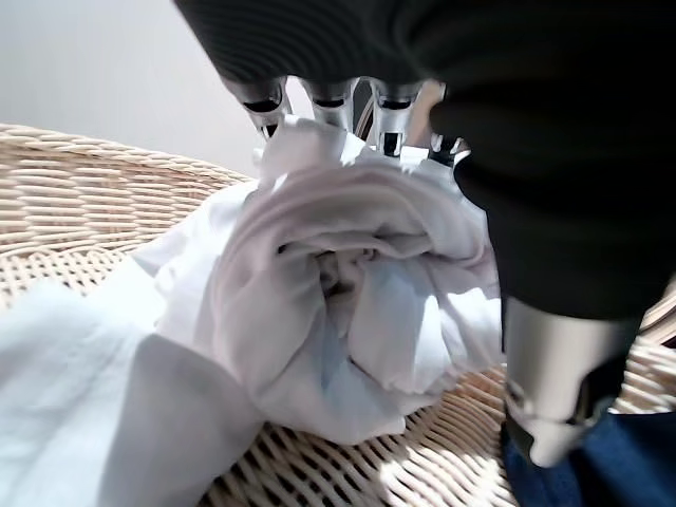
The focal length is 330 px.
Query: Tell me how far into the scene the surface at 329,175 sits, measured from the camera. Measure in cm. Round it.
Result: Around 12 centimeters.
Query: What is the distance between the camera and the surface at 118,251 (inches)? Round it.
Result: Around 10 inches.
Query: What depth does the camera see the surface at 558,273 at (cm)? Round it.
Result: Around 6 centimeters.
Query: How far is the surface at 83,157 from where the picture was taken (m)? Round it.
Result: Around 0.23 meters.
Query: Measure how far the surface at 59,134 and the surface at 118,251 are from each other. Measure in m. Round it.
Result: Around 0.08 meters.
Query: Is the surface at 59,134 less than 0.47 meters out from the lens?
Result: Yes.
